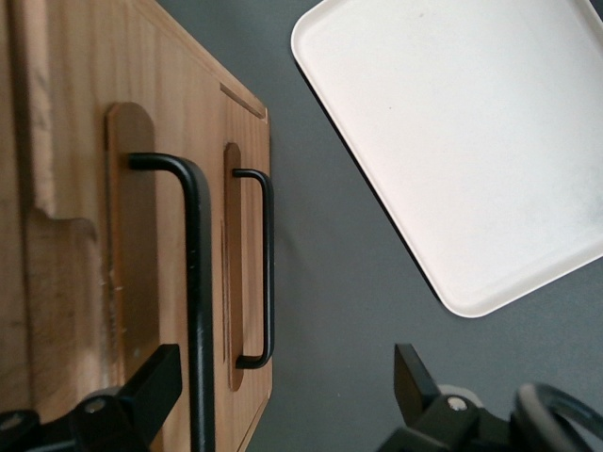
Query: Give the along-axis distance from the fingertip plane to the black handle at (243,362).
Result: 14.2cm.
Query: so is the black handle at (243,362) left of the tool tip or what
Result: Yes.
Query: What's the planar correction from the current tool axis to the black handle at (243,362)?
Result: 4.4cm to the left, then 8.1cm down.
